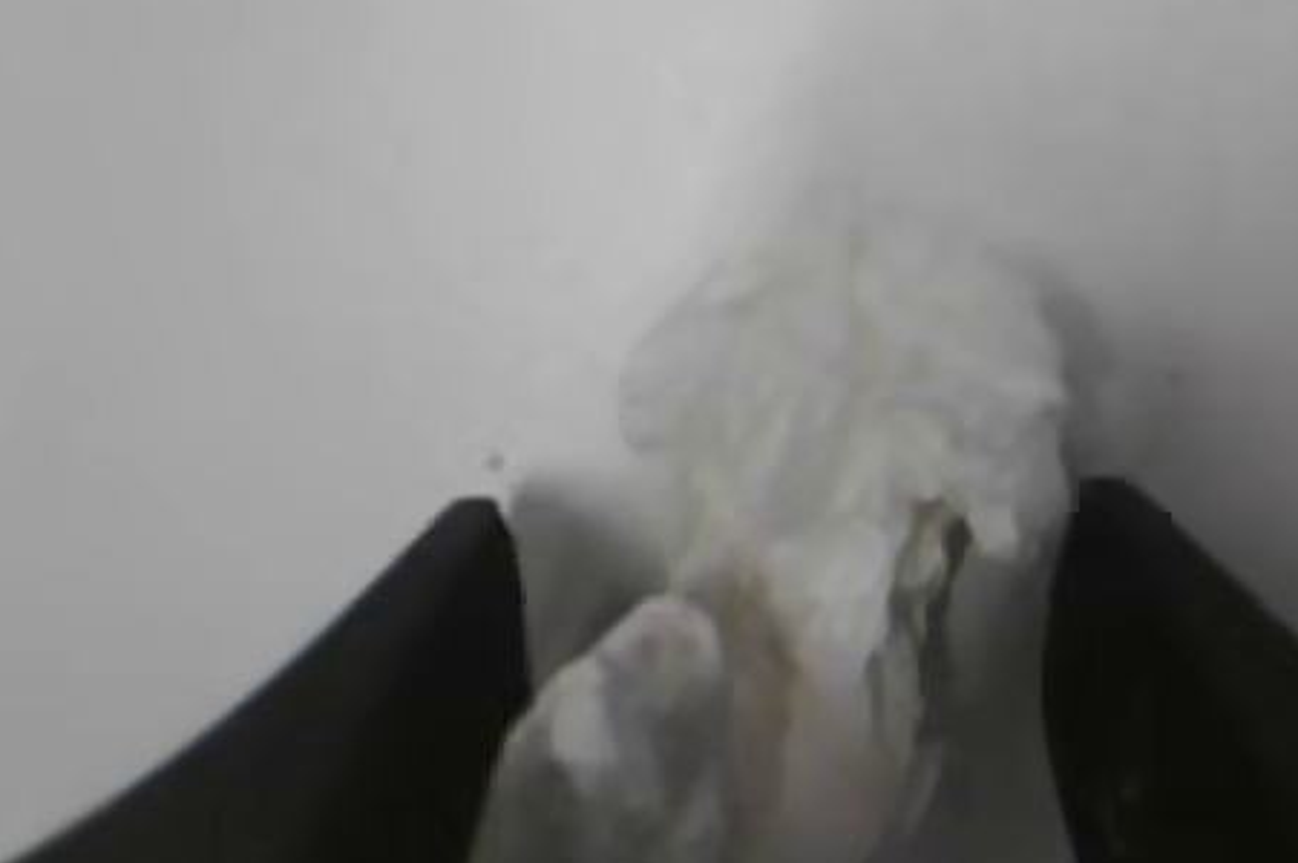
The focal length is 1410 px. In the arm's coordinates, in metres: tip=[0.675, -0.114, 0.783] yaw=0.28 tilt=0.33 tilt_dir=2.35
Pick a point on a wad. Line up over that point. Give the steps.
Wad: at (844, 407)
Spot straight below the gripper: (795, 618)
Offset right in the picture ≈ 0.005 m
Offset up in the picture ≈ 0.020 m
Picture right, in the arm's axes = (cos(yaw), sin(yaw)) = (cos(0.28), sin(0.28)) = (0.961, 0.276)
Picture up, in the arm's axes = (-sin(yaw), cos(yaw)) = (-0.276, 0.961)
Move = offset right · picture right + offset up · picture up = 0.005 · (0.961, 0.276) + 0.020 · (-0.276, 0.961) = (-0.001, 0.021) m
Target = tip + move = (0.675, -0.114) + (-0.001, 0.021) = (0.674, -0.093) m
Length of the move = √((-0.001)² + 0.021²) = 0.021 m
Lined up before the move (within 0.02 m)? 0.021 ≥ 0.02, so no
